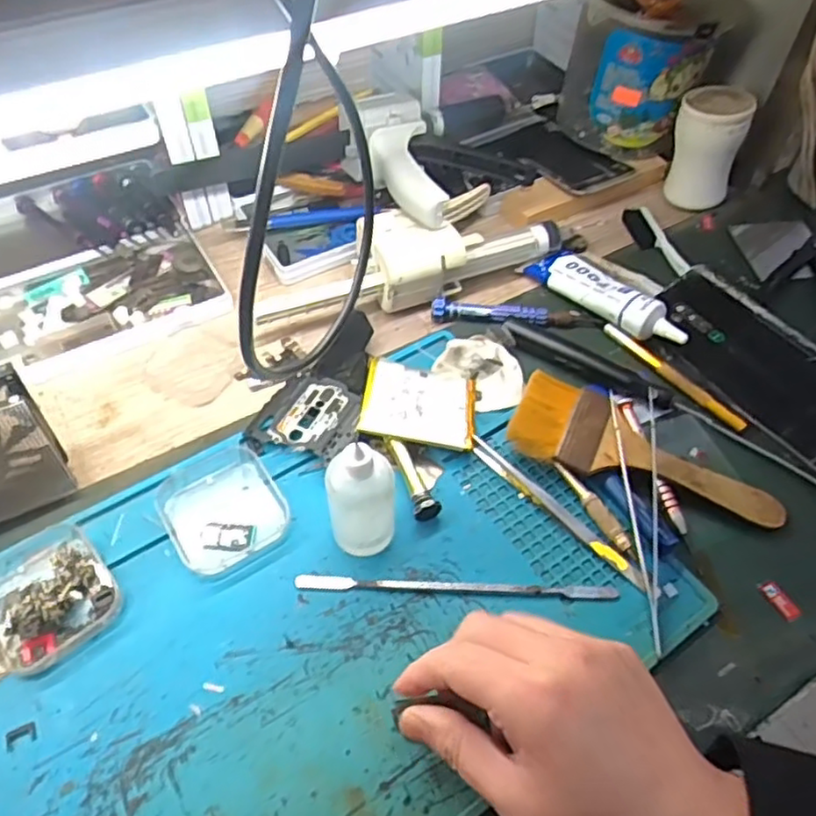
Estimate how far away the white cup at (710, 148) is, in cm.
56.2
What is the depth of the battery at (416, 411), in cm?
42.7
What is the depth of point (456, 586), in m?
0.363
